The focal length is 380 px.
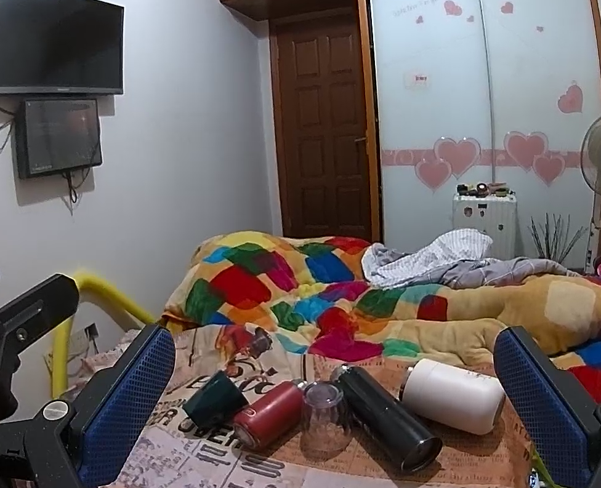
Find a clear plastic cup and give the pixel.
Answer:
[326, 418]

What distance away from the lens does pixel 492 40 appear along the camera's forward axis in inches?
72.25

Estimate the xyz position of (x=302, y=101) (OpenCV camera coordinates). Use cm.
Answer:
(0.6, -116.6, 298.4)

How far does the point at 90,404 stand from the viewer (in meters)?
0.077

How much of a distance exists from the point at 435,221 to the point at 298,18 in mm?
2030

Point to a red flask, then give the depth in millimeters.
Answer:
(269, 415), 488 millimeters

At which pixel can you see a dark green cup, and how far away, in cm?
(215, 397), 53.3 cm

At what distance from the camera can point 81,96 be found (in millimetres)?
1334

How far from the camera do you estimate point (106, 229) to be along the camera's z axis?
1603 millimetres

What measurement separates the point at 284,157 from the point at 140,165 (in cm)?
156.8

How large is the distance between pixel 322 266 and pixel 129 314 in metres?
1.069

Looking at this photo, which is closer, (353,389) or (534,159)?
(353,389)

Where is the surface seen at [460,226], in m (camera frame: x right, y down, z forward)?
(0.851, -0.087, 1.912)

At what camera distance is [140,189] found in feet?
5.970

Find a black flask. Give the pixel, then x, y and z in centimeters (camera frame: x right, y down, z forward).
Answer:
(387, 417), at (10.8, 22.4, 44.5)

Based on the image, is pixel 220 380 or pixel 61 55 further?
pixel 61 55

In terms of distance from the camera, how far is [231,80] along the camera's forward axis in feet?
8.564

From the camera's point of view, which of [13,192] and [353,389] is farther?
[13,192]

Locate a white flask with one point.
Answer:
(454,394)

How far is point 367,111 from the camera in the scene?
2220 mm

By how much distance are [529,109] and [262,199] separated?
2.167 metres

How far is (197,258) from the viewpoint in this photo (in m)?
1.327
